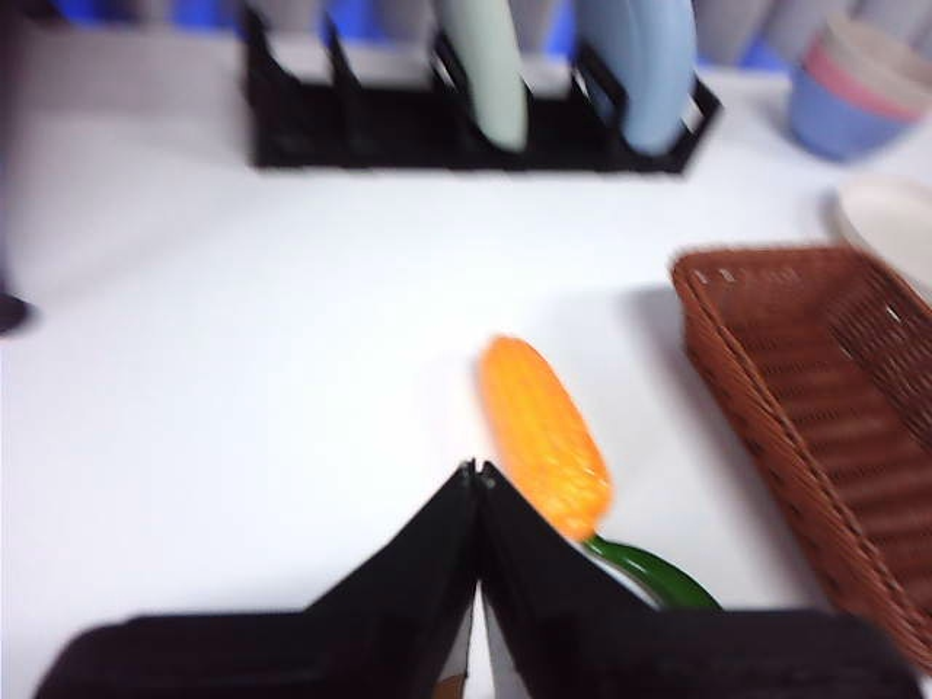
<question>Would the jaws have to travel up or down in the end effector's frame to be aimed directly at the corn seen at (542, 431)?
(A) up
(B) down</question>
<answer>B</answer>
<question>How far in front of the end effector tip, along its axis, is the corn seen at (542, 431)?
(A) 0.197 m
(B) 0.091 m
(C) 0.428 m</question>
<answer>A</answer>
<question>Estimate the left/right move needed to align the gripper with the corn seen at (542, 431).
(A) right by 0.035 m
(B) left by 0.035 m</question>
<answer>A</answer>
